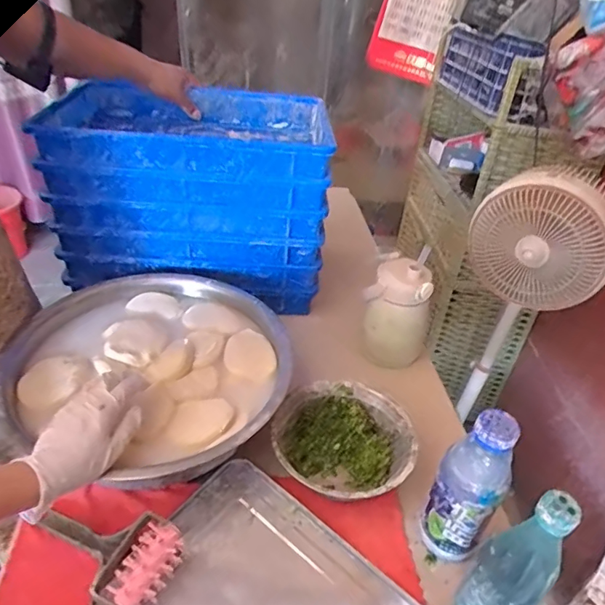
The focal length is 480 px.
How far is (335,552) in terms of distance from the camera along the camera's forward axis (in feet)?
1.851

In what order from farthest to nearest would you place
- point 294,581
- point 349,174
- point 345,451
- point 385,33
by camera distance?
point 349,174 → point 385,33 → point 345,451 → point 294,581

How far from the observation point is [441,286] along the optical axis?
1.374 m

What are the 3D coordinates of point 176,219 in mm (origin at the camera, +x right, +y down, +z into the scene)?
(-206, -135, 790)

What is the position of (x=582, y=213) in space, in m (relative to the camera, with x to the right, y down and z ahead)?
(0.467, -0.149, 0.809)

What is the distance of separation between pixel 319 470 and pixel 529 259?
1.756 feet

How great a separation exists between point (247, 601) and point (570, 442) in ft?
3.347

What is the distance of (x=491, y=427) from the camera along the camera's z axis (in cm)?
47.6

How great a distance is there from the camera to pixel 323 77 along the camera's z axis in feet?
5.210

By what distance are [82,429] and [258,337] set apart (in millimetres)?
310

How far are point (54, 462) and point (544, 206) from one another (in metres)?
0.825

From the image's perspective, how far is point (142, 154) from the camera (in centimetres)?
73.1

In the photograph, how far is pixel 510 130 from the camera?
1.075 metres

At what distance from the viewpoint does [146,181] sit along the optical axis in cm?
75.9

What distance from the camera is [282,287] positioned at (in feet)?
2.885

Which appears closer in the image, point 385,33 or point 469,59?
point 469,59

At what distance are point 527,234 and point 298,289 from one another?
0.427 metres

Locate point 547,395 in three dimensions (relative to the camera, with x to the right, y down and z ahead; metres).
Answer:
(0.695, 0.265, 1.370)

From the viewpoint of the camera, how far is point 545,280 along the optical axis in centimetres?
89.1

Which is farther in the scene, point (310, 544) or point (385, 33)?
point (385, 33)

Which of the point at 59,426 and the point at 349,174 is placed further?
the point at 349,174

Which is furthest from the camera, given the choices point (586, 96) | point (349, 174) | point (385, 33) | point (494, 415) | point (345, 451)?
point (349, 174)

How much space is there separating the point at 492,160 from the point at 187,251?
73.9 centimetres
